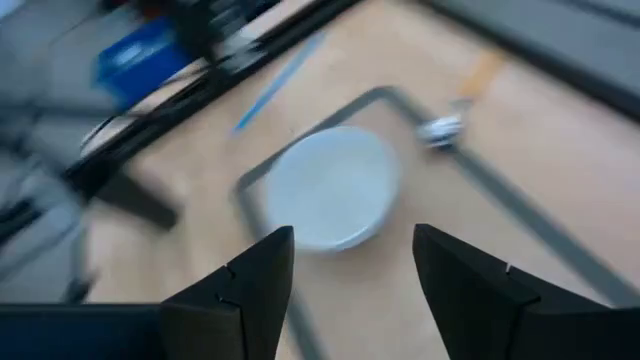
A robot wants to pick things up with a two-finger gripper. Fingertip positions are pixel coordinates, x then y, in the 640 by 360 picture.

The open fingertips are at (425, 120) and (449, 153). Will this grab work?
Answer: Yes

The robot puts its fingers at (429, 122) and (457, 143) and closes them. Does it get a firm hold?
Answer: Yes

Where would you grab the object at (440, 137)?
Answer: [[419, 119], [466, 147]]

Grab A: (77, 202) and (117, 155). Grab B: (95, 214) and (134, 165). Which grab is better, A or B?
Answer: B

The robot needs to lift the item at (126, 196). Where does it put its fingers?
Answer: [[91, 215], [134, 161]]

